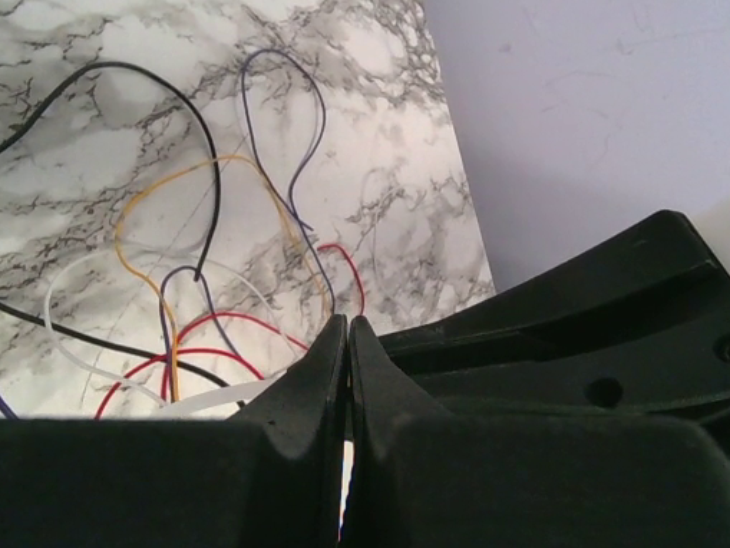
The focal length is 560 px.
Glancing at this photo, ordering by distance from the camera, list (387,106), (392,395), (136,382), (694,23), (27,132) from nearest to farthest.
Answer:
(392,395), (27,132), (136,382), (387,106), (694,23)

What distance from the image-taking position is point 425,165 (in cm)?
55.3

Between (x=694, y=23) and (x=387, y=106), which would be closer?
(x=387, y=106)

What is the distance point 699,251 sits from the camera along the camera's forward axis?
0.528 feet

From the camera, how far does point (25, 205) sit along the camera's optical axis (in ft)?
0.741

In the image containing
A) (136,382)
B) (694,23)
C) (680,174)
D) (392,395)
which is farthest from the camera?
(680,174)

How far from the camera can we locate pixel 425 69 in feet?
1.903

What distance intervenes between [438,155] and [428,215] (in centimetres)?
7.7

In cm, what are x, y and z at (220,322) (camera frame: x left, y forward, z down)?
(8.0, 30.9, 2.6)

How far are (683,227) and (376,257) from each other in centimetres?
30.1

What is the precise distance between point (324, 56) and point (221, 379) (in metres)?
0.257

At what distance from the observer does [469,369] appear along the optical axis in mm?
157

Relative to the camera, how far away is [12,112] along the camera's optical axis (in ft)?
0.736

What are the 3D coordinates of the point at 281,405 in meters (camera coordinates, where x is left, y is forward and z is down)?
(0.013, 0.087, 0.020)

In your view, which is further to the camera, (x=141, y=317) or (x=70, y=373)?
(x=141, y=317)

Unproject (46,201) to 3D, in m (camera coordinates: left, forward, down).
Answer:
(0.135, 0.233, -0.031)

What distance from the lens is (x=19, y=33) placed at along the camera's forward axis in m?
0.230

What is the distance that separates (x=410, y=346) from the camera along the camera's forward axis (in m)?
0.163

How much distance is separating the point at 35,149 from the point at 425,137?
1.293 ft

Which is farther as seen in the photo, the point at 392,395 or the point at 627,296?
the point at 627,296

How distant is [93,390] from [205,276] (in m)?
0.084

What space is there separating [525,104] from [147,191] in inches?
20.14

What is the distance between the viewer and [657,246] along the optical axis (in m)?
0.166
